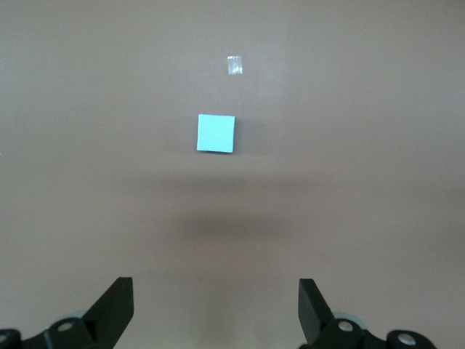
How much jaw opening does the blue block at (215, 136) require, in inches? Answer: 2.4 in
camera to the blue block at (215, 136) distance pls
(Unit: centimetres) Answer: 47.8 cm
